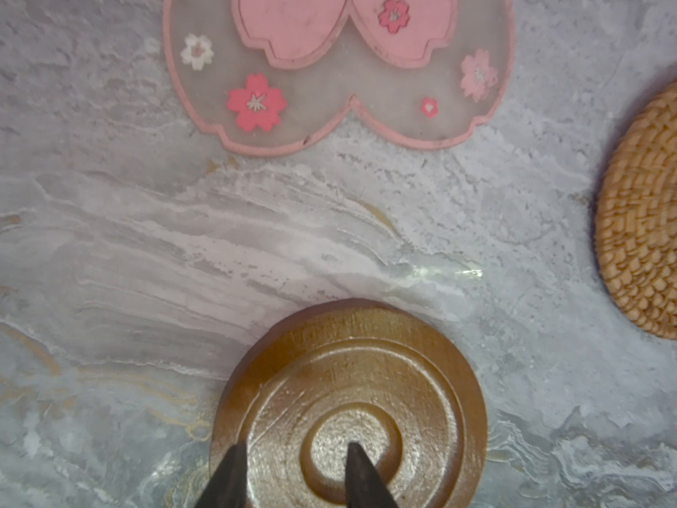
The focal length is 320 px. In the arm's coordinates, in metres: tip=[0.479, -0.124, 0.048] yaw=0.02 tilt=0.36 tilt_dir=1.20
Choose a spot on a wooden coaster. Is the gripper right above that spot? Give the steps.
Wooden coaster: pixel (352, 373)
Spot straight below the gripper: (288, 415)
Error right in the picture ~ 0.024 m
Error up in the picture ~ 0.014 m
Picture right, in the arm's axes = (cos(yaw), sin(yaw)) = (cos(0.02), sin(0.02)) = (1.000, 0.020)
Picture up, in the arm's axes = (-sin(yaw), cos(yaw)) = (-0.020, 1.000)
Move = error right * picture right + error up * picture up = 0.024 * (1.000, 0.020) + 0.014 * (-0.020, 1.000) = (0.024, 0.014) m
Goal = tip + move = (0.479, -0.124) + (0.024, 0.014) = (0.503, -0.110) m
Length of the move = sqrt(0.024**2 + 0.014**2) = 0.028 m
Lined up (within 0.02 m)? 0.028 >= 0.02, so no
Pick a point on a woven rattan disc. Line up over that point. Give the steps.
Woven rattan disc: pixel (666, 148)
Spot straight below the gripper: (288, 415)
Error right in the picture ~ 0.150 m
Error up in the picture ~ 0.092 m
Picture right, in the arm's axes = (cos(yaw), sin(yaw)) = (cos(0.02), sin(0.02)) = (1.000, 0.020)
Picture up, in the arm's axes = (-sin(yaw), cos(yaw)) = (-0.020, 1.000)
Move = error right * picture right + error up * picture up = 0.150 * (1.000, 0.020) + 0.092 * (-0.020, 1.000) = (0.148, 0.095) m
Goal = tip + move = (0.479, -0.124) + (0.148, 0.095) = (0.627, -0.029) m
Length of the move = sqrt(0.148**2 + 0.095**2) = 0.176 m
Already lined up (within 0.02 m)? 0.176 >= 0.02, so no
